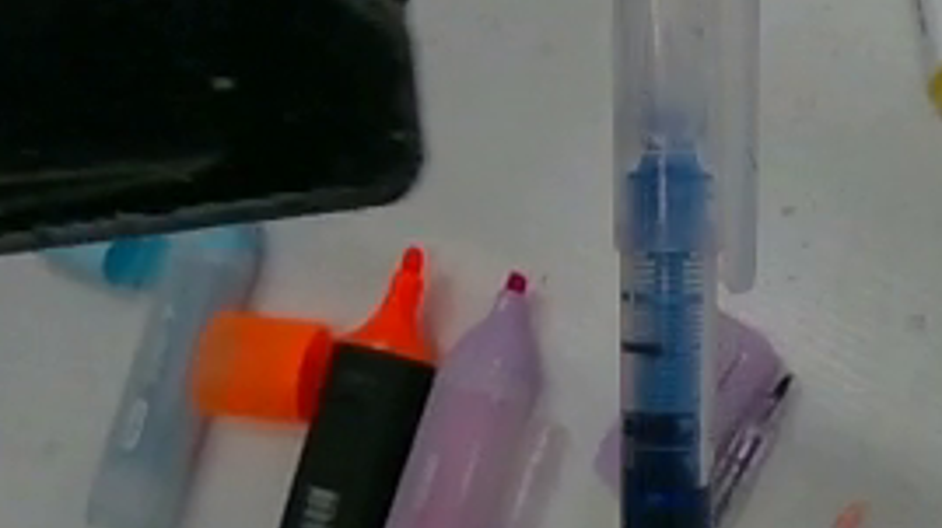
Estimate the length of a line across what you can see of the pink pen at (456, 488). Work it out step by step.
Physical size ≈ 2.5 cm
Endpoints: (407, 472), (510, 506)
Size in the image = √((510 - 407)² + (506 - 472)²) = 108 px
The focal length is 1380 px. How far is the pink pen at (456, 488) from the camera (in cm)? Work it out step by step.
Depth = focal length × physical size / size in the image = 1380 × 2.5 / 108 = 31.9 cm
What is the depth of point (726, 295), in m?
0.32
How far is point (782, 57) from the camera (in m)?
0.33
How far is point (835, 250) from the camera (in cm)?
31.0
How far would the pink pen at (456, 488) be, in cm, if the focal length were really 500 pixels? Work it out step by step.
Depth = focal length × physical size / size in the image = 500 × 2.5 / 108 = 11.6 cm
